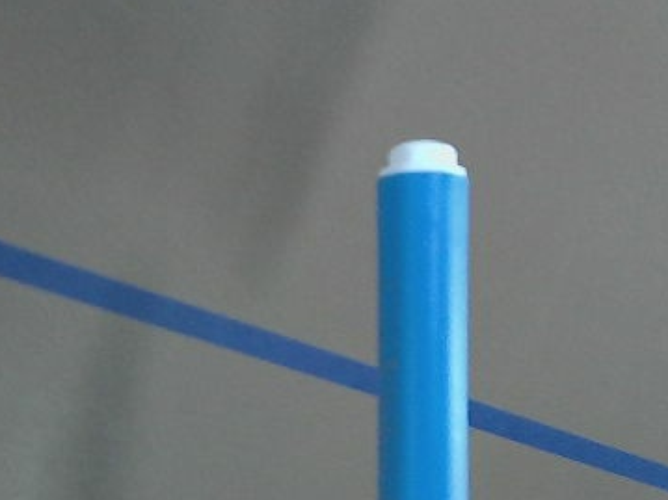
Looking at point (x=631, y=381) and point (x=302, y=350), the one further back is point (x=631, y=381).
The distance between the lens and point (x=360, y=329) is 30.1 cm.
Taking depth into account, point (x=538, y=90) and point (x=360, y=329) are 10.3 cm apart.
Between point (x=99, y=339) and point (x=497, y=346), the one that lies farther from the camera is point (x=497, y=346).
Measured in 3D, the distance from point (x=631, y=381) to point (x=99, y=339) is 20.7 cm.
